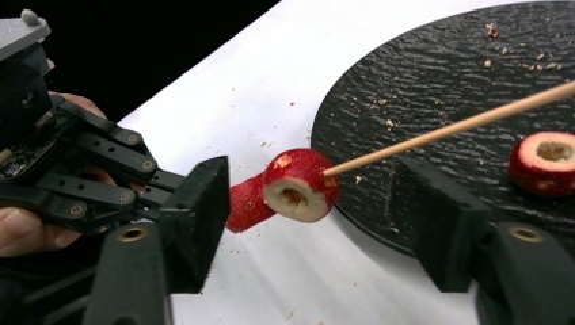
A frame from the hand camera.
Q: which one is more distant the point at 349,310 or the point at 148,113
(a) the point at 349,310
(b) the point at 148,113
A: (b) the point at 148,113
Q: Work out how far the point at 148,113 is from the point at 536,190.
(a) 101.9 centimeters
(b) 219.7 centimeters
(c) 47.2 centimeters
A: (c) 47.2 centimeters
Q: Does the gap between the lens and the point at 510,90 exceed 30 centimeters?
(a) Yes
(b) No
A: (b) No
Q: how far the point at 167,164 from the point at 224,266
(a) 16.8 centimeters
(b) 8.2 centimeters
(c) 34.7 centimeters
A: (a) 16.8 centimeters
